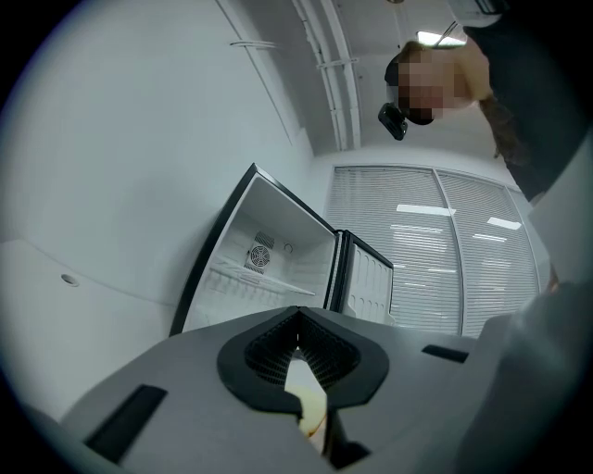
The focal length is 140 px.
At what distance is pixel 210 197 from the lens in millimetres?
552

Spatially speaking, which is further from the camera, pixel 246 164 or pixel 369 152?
pixel 369 152

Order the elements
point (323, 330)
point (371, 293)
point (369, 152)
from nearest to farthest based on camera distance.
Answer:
1. point (323, 330)
2. point (371, 293)
3. point (369, 152)

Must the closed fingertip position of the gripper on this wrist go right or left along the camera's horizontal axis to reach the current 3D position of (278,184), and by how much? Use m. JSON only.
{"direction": "left", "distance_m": 0.059}

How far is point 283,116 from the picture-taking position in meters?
0.97

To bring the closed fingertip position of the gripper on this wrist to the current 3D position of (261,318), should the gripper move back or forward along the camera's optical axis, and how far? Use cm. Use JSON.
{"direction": "back", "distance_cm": 2.2}

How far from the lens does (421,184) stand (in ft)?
3.33

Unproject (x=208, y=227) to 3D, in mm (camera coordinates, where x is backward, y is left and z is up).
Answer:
(-550, 376, 47)

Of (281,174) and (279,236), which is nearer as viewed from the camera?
(279,236)

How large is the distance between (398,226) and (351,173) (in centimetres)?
74.4

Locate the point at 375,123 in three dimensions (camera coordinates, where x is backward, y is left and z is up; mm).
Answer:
(-1521, -1160, 1663)

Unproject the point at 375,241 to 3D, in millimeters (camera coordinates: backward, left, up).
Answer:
(-1001, -624, -24)

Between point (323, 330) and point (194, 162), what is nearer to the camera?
point (323, 330)

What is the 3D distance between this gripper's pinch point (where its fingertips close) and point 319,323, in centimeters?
3.1

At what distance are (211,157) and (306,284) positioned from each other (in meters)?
0.69

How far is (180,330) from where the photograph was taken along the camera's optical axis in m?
0.19

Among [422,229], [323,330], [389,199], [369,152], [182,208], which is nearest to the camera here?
[323,330]

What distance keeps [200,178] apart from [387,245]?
4.048 feet

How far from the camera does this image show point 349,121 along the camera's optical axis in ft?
4.13

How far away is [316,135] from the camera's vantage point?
1.70 meters

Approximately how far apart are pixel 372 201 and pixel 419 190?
47.9 centimetres

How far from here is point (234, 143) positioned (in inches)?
24.79

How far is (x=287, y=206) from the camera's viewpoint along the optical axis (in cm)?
44.5

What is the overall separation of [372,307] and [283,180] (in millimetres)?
1023

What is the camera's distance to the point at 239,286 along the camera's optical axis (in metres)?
0.48

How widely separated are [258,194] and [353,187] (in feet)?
3.79

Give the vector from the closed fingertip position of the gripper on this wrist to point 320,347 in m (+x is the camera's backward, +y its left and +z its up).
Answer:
(0.033, -0.008, -0.018)
